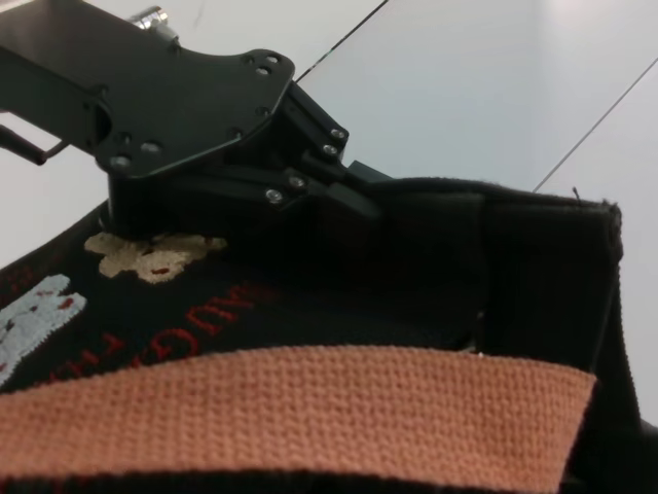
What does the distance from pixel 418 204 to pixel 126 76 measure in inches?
3.84

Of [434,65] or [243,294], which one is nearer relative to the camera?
[243,294]

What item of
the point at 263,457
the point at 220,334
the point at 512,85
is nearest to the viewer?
the point at 263,457

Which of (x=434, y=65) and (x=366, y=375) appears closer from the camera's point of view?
(x=366, y=375)

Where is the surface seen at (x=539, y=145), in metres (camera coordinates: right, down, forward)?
(0.209, -0.105, 0.642)

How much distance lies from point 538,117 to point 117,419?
637 millimetres

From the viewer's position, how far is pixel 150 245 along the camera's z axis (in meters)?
0.190

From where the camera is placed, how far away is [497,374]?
119 millimetres

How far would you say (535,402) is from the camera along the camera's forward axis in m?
0.119

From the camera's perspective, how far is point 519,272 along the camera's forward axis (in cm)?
14.8

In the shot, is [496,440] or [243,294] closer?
[496,440]

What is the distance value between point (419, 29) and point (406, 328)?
70.5 centimetres

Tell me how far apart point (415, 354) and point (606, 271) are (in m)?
0.050

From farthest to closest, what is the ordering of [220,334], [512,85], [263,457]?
[512,85] > [220,334] > [263,457]

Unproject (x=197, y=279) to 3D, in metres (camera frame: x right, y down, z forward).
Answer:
(-0.039, 0.009, 0.177)

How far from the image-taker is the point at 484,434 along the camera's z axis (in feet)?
0.368

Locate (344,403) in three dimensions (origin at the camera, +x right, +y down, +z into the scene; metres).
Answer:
(0.002, 0.026, 0.104)

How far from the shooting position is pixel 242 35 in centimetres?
73.8

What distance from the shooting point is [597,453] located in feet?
0.548

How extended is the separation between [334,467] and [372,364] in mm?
21

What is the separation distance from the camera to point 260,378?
0.344ft

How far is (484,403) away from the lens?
0.115 m

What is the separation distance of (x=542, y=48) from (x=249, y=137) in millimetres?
620
